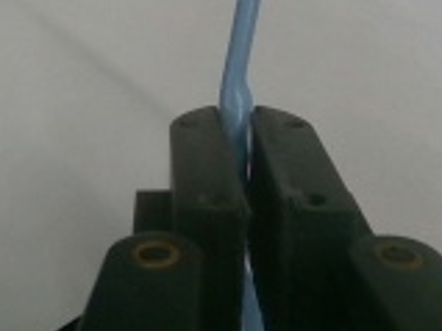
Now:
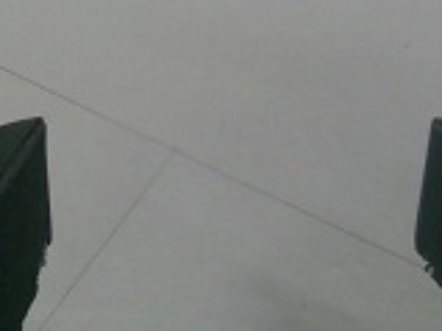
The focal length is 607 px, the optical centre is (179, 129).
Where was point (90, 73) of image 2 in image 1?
out of view
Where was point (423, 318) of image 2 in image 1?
out of view
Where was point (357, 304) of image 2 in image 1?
out of view
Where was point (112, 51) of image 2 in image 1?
out of view
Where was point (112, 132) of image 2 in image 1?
out of view
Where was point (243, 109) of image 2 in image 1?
out of view
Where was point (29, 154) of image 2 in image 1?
on the gripper
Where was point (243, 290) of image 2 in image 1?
out of view
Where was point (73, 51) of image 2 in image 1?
out of view
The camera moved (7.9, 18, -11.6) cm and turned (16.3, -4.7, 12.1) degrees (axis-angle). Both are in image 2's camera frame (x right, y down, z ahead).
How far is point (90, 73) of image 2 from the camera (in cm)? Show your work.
Same point in image 1: out of view, so can't triangulate
Depth ≈ 19.7 cm
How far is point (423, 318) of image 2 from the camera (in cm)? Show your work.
Same point in image 1: out of view, so can't triangulate
Depth ≈ 13.7 cm
